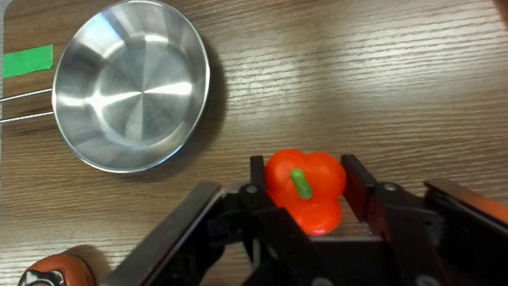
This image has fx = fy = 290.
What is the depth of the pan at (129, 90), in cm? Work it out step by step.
Physical span ≈ 13.6 cm
Edge pixels: (67, 144), (195, 29)
Span in the image = √((195 − 67)² + (144 − 29)²) = 172 px
Distance from the camera = focal length × physical span / span in the image = 290 × 13.6 / 172 = 22.9 cm
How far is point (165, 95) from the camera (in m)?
0.241
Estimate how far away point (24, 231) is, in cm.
26.1
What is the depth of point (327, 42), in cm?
21.7
